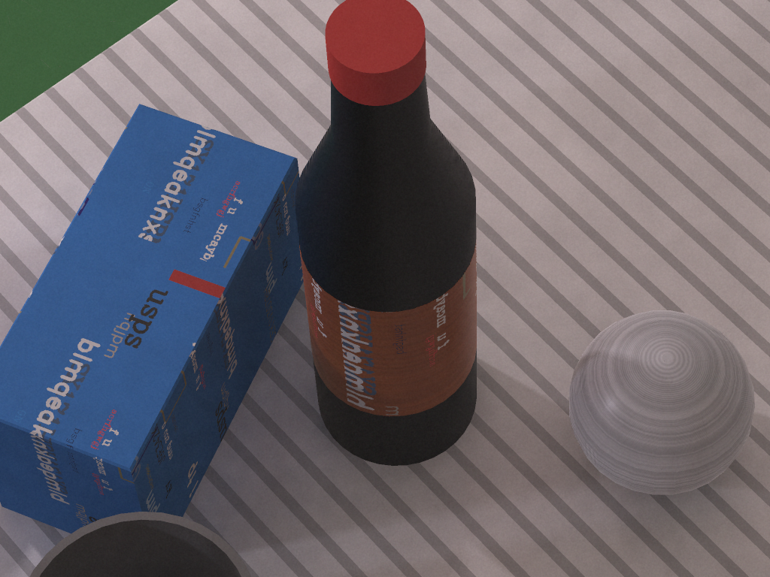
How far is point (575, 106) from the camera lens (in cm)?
101.7

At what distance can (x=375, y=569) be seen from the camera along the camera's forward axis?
917mm

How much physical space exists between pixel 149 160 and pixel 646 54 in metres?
0.23

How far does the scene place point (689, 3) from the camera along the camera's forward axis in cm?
104.1

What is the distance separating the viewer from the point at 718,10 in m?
1.04

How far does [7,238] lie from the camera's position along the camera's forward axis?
99.4cm

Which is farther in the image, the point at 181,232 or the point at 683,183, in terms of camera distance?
the point at 683,183

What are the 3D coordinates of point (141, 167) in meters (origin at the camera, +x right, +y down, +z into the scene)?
(-0.088, -0.044, 0.913)

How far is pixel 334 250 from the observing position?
818 millimetres

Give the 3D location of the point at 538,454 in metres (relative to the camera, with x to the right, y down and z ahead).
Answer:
(0.057, 0.062, 0.938)

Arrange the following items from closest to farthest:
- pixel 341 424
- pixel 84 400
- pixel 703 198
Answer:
pixel 84 400, pixel 341 424, pixel 703 198

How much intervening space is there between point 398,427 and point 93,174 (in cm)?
18.2

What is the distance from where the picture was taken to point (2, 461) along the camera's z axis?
894 mm

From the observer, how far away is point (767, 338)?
0.96m

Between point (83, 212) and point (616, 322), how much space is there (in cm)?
19.6

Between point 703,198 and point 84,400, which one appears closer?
point 84,400

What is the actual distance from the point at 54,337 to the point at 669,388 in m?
0.21

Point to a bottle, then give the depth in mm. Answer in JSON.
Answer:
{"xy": [388, 248], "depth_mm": 811}
